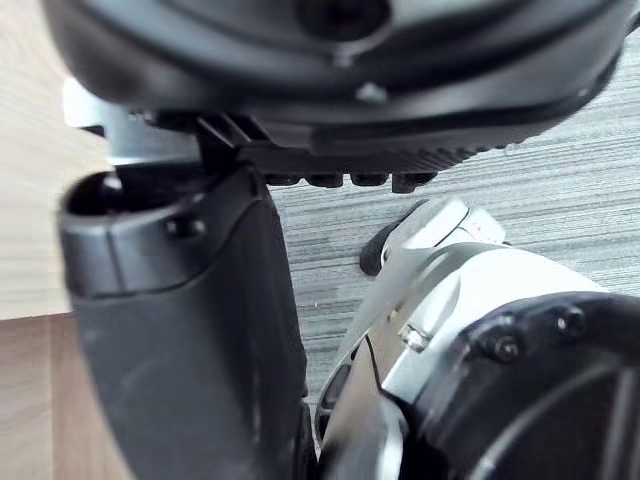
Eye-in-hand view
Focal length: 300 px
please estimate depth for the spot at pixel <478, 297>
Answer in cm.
about 8.7cm
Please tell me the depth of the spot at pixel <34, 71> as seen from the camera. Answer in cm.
about 28.7cm
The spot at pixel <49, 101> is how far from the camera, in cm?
about 30.1cm
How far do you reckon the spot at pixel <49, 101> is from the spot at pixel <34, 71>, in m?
about 0.028m
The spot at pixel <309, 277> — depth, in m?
about 0.612m
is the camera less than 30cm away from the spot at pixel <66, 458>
no
